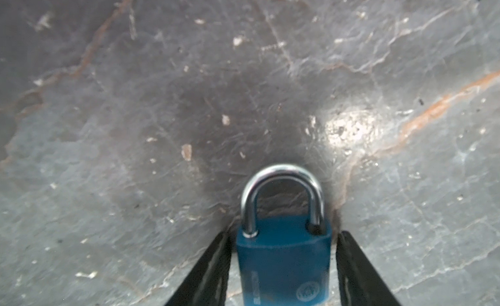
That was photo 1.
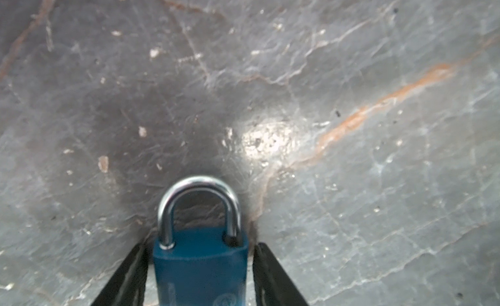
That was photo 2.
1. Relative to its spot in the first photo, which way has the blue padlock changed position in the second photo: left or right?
left
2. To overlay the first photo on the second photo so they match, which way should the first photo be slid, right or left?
left
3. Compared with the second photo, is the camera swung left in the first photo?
yes
